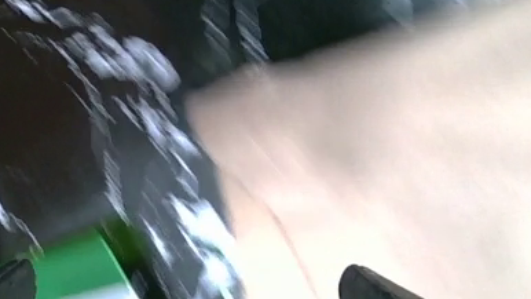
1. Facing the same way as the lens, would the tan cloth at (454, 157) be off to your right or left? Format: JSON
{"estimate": "right"}
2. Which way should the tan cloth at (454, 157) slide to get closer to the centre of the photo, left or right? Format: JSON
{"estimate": "left"}
